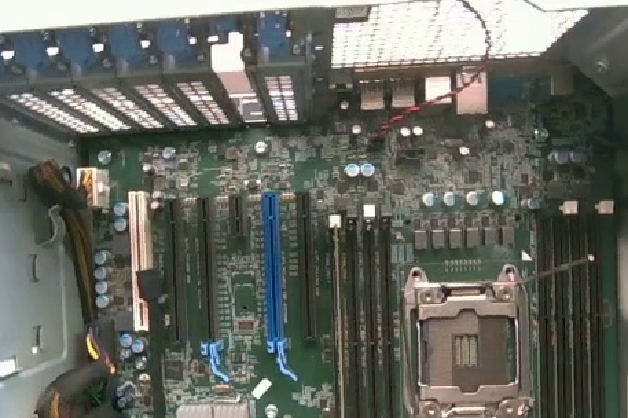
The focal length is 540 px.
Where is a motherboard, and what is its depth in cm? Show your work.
Location: (395, 289)
Edge pixels: (116, 324), (614, 300)
Apparent span = √((614 − 116)² + (324 − 300)²) = 499 px
Actual span ≈ 30.8 cm
Depth = focal length × actual span / apparent span = 540 × 30.8 / 499 = 33.3 cm
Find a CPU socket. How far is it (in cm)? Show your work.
Location: (466, 340)
Edge pixels: (404, 351), (528, 347)
Apparent span = √((528 − 404)² + (351 − 347)²) = 124 px
Actual span ≈ 7.5 cm
Depth = focal length × actual span / apparent span = 540 × 7.5 / 124 = 32.7 cm
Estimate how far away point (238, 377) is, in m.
0.342
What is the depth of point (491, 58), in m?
0.290
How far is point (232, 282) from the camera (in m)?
0.341
